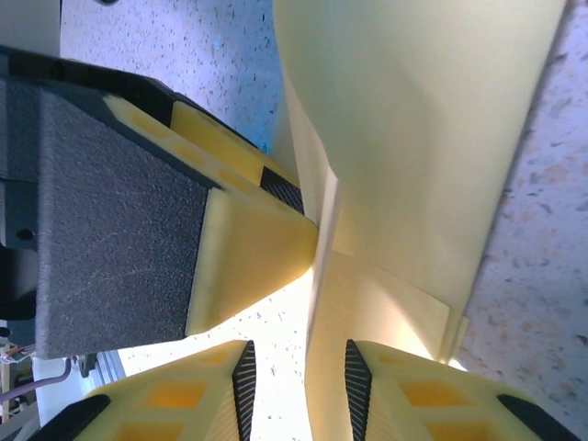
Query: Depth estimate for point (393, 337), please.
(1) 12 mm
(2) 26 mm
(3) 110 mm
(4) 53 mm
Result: (3) 110 mm
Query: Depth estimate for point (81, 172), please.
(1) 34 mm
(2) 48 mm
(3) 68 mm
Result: (3) 68 mm
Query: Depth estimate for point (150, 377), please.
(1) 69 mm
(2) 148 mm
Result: (1) 69 mm
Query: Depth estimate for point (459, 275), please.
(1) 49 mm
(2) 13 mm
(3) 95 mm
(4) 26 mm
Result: (3) 95 mm
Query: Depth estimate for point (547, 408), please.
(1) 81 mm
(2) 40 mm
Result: (1) 81 mm
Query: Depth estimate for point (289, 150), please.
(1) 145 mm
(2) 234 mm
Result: (1) 145 mm
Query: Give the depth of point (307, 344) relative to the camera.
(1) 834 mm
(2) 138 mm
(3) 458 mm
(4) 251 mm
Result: (2) 138 mm
